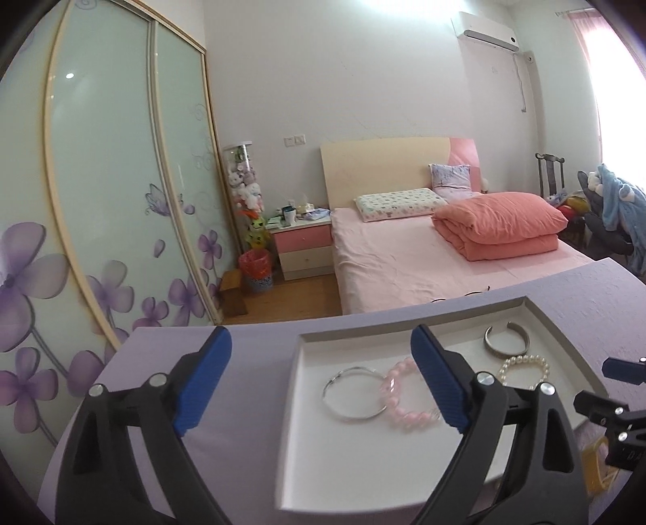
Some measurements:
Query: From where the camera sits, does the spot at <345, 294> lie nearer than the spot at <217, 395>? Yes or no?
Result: No.
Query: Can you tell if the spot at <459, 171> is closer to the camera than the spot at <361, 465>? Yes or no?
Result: No.
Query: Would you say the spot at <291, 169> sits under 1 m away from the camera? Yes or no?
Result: No.
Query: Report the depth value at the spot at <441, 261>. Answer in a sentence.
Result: The spot at <441, 261> has a depth from the camera of 1.077 m.
